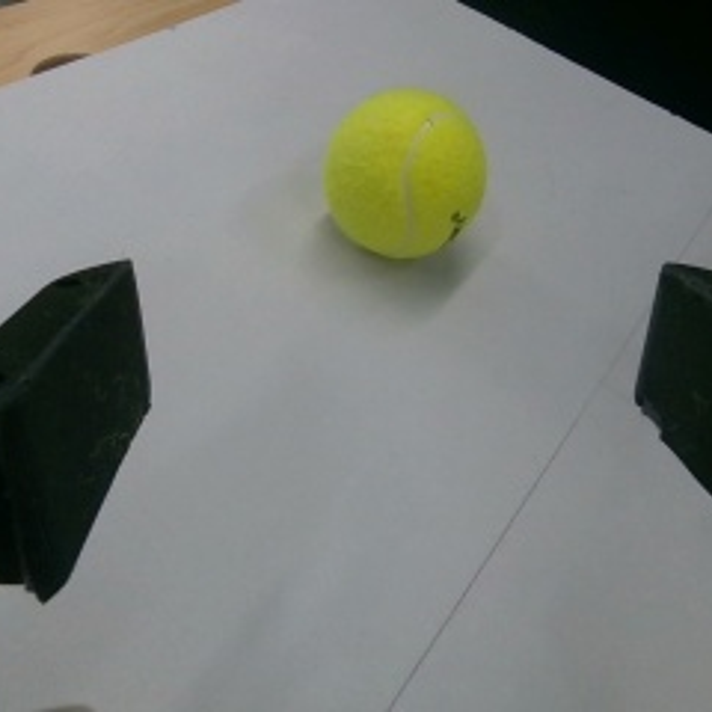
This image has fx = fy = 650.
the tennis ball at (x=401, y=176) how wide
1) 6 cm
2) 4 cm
1
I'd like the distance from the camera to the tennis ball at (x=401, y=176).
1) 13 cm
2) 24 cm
2
